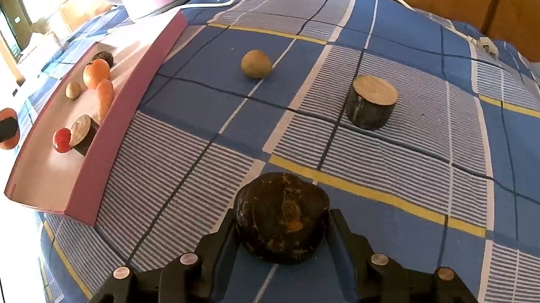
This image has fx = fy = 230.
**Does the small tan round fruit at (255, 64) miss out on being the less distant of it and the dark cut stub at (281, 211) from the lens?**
yes

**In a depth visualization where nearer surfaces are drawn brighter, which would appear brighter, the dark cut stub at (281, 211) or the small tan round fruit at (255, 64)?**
the dark cut stub

